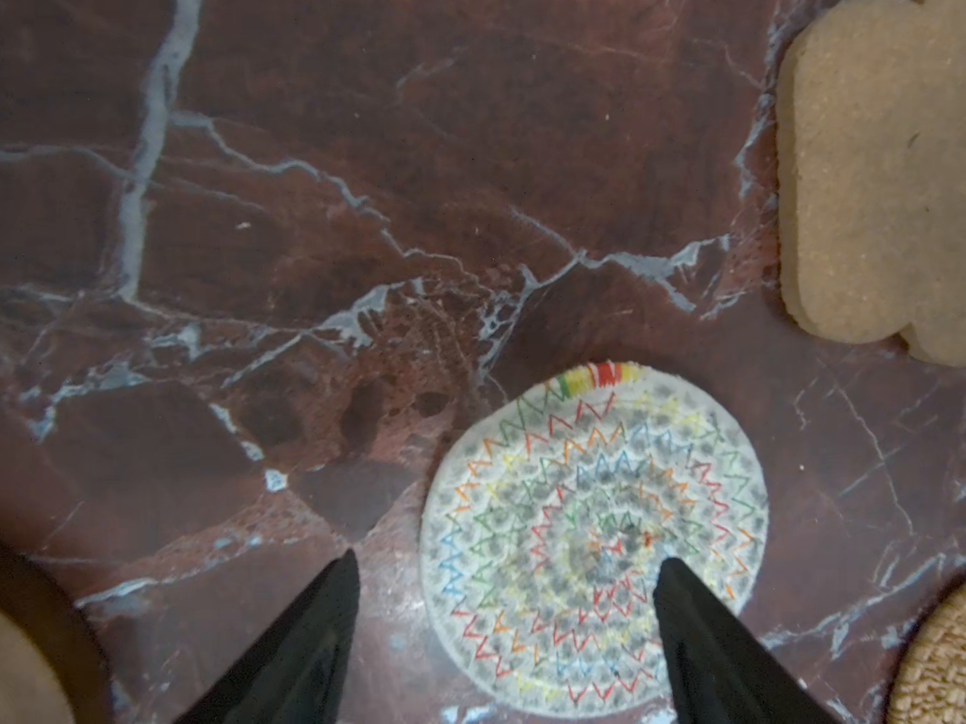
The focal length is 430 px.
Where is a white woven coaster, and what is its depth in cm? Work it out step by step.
Pixel: (592, 533)
Endpoints: (469, 678), (709, 395)
Span in pixels = √((709 - 469)² + (678 - 395)²) = 371 px
True span ≈ 10.5 cm
Depth = focal length · true span / span in pixels = 430 · 10.5 / 371 = 12.2 cm
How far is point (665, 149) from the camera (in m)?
0.121
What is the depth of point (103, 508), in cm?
11.1
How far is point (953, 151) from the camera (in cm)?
12.9
